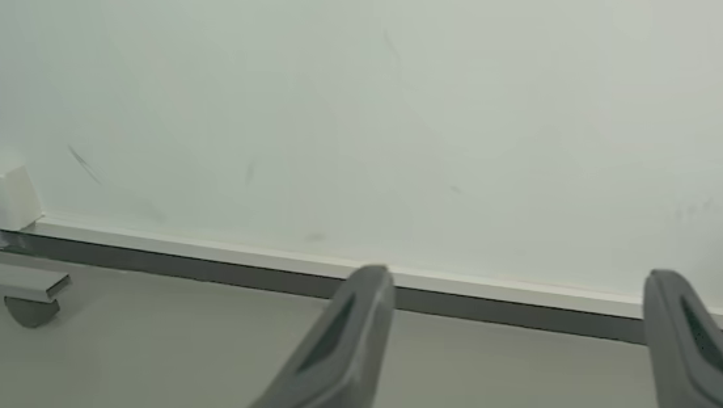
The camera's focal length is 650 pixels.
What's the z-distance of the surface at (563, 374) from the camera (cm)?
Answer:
75.0 centimeters
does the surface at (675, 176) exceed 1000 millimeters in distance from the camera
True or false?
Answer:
false
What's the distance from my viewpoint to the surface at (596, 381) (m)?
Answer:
0.733 meters
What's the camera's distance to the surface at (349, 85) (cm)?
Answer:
78.3 centimeters
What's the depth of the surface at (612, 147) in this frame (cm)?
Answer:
68.1 centimeters
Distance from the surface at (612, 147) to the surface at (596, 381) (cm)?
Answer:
28.5 centimeters
